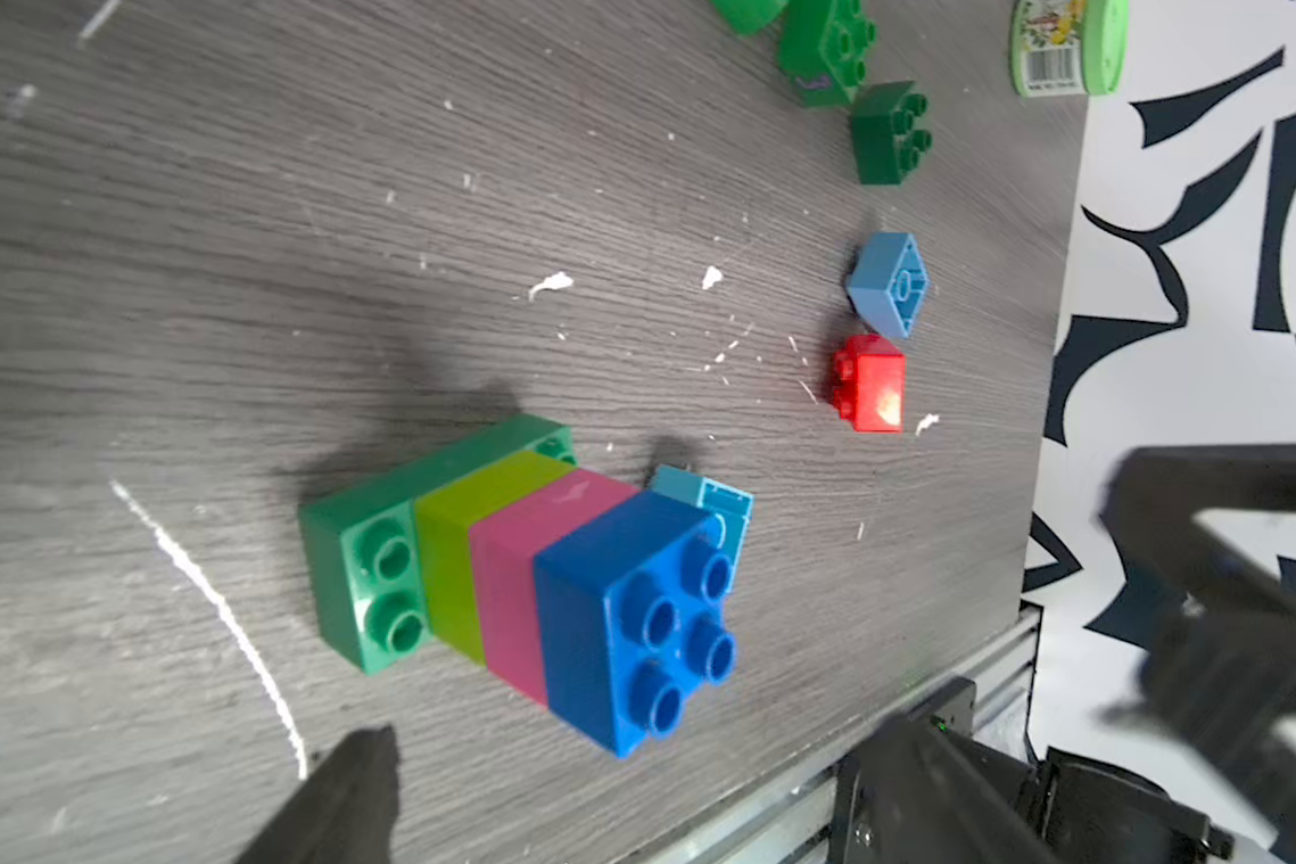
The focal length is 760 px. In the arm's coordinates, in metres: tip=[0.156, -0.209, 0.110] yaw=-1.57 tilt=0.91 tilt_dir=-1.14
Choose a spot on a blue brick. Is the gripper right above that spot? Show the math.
Blue brick: pixel (633, 583)
Going straight down, the gripper lands at: (270, 558)
Error right in the picture ≈ 0.029 m
Error up in the picture ≈ 0.007 m (as if seen from straight overhead; perspective puts the point's pixel below the landing spot)
Picture right, in the arm's axes = (cos(yaw), sin(yaw)) = (cos(-1.57), sin(-1.57)) = (0.001, -1.000)
Picture up, in the arm's axes = (-sin(yaw), cos(yaw)) = (1.000, 0.001)
Move = error right × picture right + error up × picture up = 0.029 × (0.001, -1.000) + 0.007 × (1.000, 0.001) = (0.007, -0.029) m
Target = tip + move = (0.156, -0.209) + (0.007, -0.029) = (0.163, -0.238) m
Length of the move = √(0.007² + (-0.029)²) = 0.030 m
Lined up (within 0.02 m)? 0.030 ≥ 0.02, so no
